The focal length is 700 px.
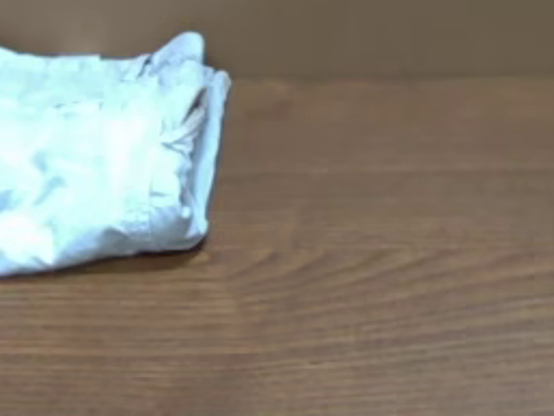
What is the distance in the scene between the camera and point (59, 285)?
38.5cm

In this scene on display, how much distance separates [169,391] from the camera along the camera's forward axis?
315mm

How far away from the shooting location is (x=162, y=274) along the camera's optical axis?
385 mm

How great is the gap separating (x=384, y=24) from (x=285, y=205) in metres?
0.216

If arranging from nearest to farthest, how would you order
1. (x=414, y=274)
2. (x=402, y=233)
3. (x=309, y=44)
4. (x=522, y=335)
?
(x=522, y=335) → (x=414, y=274) → (x=402, y=233) → (x=309, y=44)

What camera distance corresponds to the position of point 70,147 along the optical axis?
1.408 feet

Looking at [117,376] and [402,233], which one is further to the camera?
[402,233]

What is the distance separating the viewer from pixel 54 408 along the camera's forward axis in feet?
1.022

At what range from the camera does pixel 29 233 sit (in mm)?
389

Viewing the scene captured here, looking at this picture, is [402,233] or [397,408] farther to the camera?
[402,233]

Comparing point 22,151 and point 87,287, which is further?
point 22,151

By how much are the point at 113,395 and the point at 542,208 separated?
0.870ft

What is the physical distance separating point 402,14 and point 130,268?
31.2 centimetres

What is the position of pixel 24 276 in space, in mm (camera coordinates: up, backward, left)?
(-38, -393, 137)

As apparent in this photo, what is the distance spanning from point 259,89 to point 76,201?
0.771 feet

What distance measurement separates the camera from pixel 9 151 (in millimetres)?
448

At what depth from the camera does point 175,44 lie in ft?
1.832

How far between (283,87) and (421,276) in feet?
0.874

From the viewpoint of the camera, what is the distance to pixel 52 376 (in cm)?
32.9

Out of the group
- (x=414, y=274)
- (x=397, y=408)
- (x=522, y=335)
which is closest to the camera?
(x=397, y=408)

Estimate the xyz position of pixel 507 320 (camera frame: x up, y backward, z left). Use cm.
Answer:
(-5.5, -33.5, -11.3)

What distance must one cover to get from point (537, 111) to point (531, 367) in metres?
0.272

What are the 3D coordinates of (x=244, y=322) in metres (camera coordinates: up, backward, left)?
(-0.056, -0.348, 0.015)
